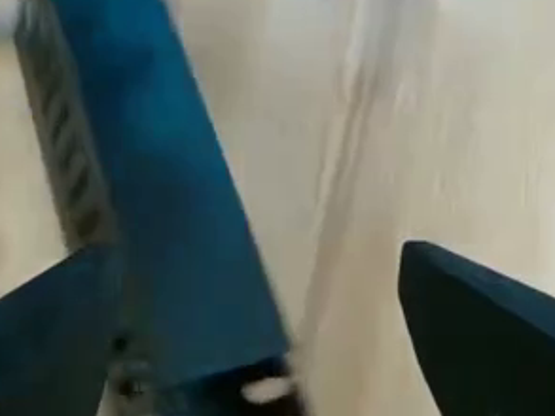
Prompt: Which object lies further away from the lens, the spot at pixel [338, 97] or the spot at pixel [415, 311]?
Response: the spot at pixel [338, 97]

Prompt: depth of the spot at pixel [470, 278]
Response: 9.3 cm

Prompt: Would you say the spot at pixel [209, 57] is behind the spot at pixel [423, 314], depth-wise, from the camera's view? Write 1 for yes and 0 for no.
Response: 1

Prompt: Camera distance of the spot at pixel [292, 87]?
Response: 31.3 cm

